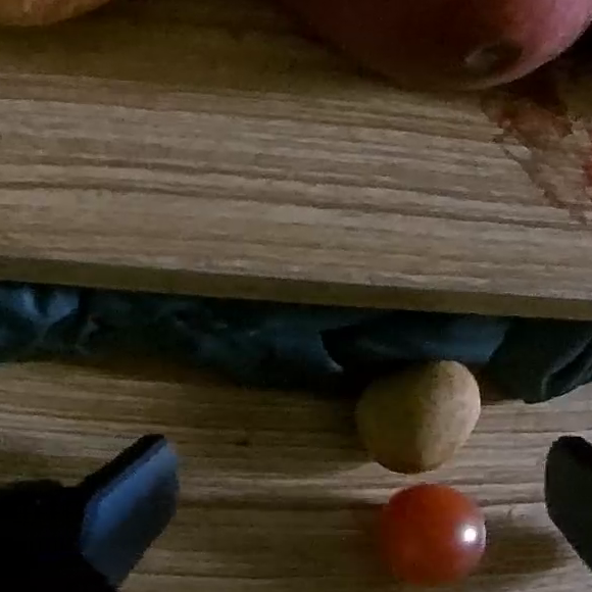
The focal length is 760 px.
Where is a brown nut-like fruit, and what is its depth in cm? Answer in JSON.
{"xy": [415, 415], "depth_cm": 16.5}
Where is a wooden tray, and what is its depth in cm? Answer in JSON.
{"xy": [171, 140], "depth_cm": 12.5}
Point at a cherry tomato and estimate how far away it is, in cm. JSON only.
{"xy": [433, 531], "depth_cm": 16.0}
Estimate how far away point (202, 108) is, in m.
0.129
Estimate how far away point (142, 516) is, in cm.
12.0
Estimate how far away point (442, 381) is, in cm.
16.9
